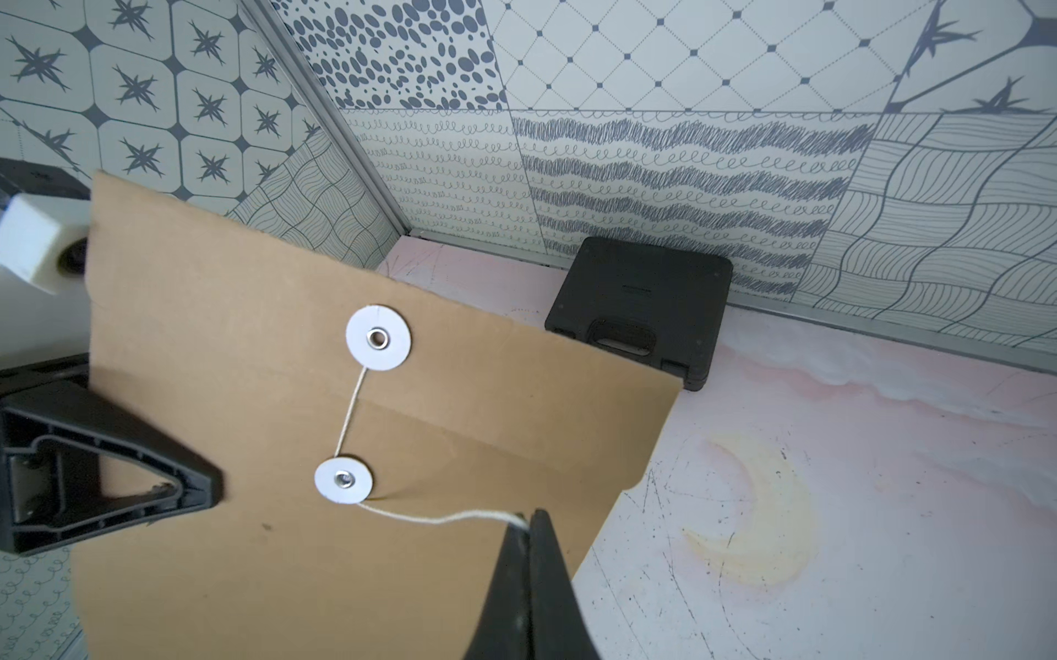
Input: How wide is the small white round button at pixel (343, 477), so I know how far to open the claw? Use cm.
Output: 2.4 centimeters
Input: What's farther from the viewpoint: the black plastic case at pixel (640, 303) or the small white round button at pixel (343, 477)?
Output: the black plastic case
